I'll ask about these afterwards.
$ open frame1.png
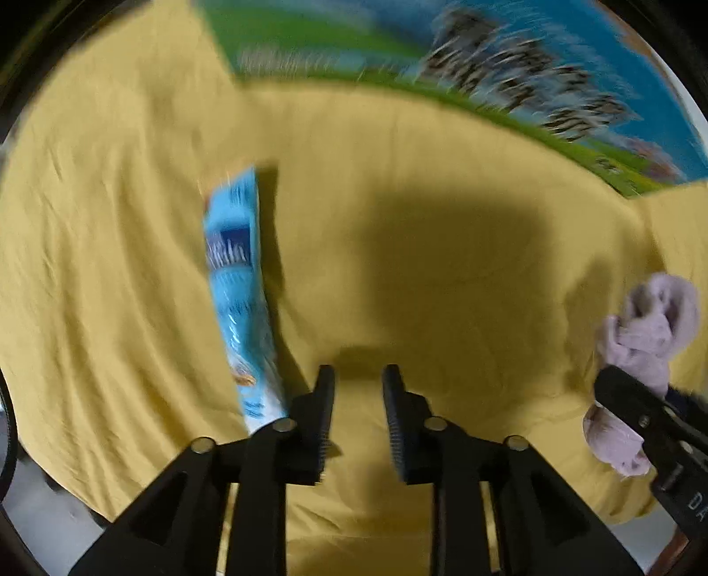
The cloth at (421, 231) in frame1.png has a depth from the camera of thirteen centimetres.
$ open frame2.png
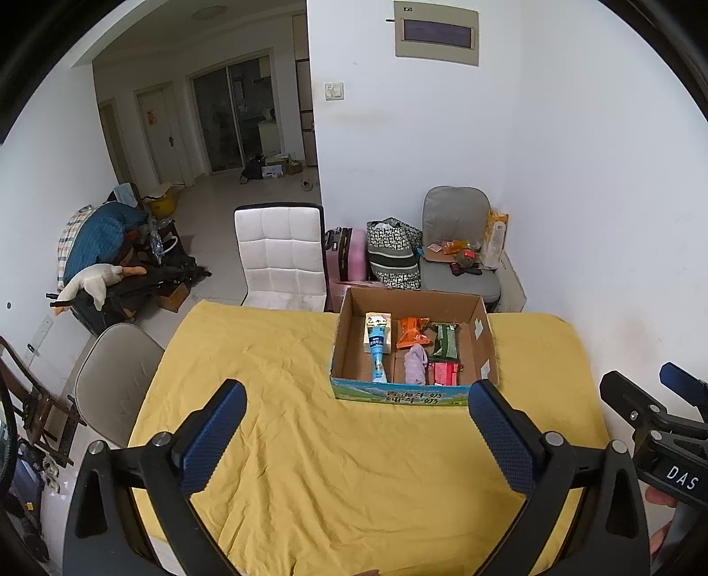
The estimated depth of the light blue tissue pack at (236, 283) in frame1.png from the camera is eleven centimetres.
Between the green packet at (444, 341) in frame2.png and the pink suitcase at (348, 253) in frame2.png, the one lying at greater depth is the pink suitcase.
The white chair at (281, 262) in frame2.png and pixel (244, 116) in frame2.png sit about four hundred two centimetres from each other.
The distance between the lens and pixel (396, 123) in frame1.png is twelve centimetres.
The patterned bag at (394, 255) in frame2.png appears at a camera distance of one hundred thirty centimetres.
